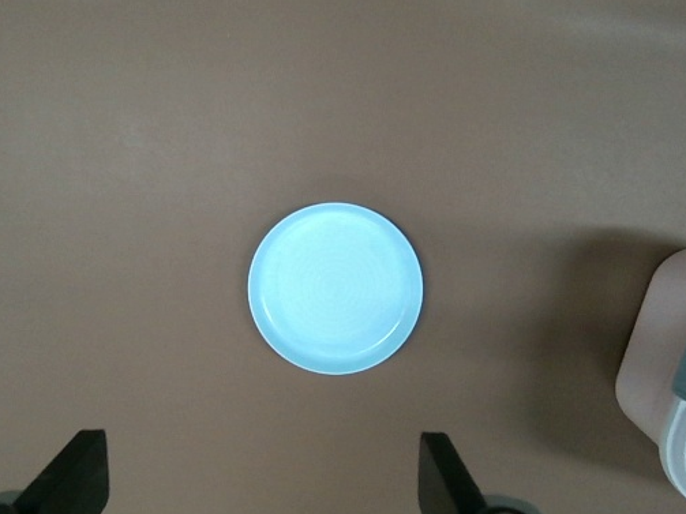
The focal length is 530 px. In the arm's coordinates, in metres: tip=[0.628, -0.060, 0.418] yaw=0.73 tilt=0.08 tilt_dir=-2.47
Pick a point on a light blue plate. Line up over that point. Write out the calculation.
Light blue plate: at (336, 273)
Where the gripper would land: (319, 286)
Error right in the picture ≈ 0.018 m
Error up in the picture ≈ 0.014 m
Picture right, in the arm's axes = (cos(yaw), sin(yaw)) = (cos(0.73), sin(0.73)) = (0.745, 0.667)
Picture up, in the arm's axes = (-sin(yaw), cos(yaw)) = (-0.667, 0.745)
Move = error right * picture right + error up * picture up = 0.018 * (0.745, 0.667) + 0.014 * (-0.667, 0.745) = (0.004, 0.022) m
New position = tip + move = (0.628, -0.060) + (0.004, 0.022) = (0.632, -0.038) m
Length of the move = sqrt(0.004^2 + 0.022^2) = 0.022 m
Lined up before moving (within 0.02 m)? 0.022 >= 0.02, so no
